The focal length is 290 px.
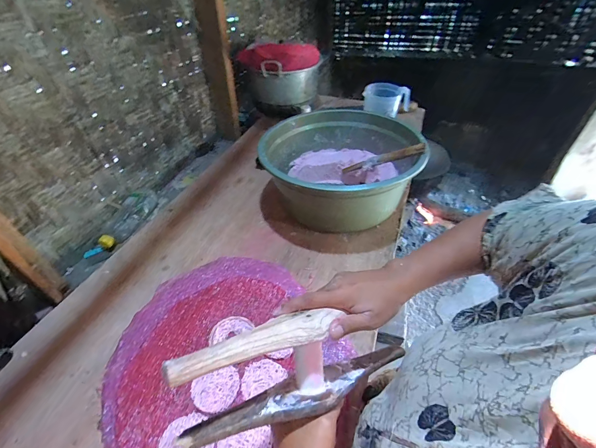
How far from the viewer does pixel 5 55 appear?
58.9 cm

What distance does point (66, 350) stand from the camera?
557mm

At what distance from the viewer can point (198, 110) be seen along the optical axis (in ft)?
3.733

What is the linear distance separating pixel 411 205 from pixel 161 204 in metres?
1.628

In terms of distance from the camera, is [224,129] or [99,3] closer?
[99,3]

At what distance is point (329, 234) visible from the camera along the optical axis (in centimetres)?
75.0

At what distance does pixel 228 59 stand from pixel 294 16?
3.033ft

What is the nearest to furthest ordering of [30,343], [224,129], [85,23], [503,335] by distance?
[503,335]
[30,343]
[85,23]
[224,129]

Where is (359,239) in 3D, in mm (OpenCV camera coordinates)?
(154, 39, 732)

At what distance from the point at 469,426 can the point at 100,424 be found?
520 mm

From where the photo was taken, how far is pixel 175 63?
0.982 meters

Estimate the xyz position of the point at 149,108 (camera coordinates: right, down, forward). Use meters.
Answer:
(-0.478, -0.371, 0.948)

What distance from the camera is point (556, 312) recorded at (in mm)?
228

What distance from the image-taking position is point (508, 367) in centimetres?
24.0

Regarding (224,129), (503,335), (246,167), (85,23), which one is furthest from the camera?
(224,129)

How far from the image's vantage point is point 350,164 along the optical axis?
878mm

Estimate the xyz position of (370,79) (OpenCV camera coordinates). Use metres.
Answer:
(0.500, -0.996, 2.028)

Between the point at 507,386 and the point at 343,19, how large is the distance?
88.22 inches

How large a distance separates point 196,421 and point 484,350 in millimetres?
414

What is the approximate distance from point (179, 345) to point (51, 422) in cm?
20.7

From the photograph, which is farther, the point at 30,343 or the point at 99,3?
the point at 99,3

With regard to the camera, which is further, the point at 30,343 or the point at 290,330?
the point at 30,343

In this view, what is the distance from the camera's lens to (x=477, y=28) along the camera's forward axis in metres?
1.726
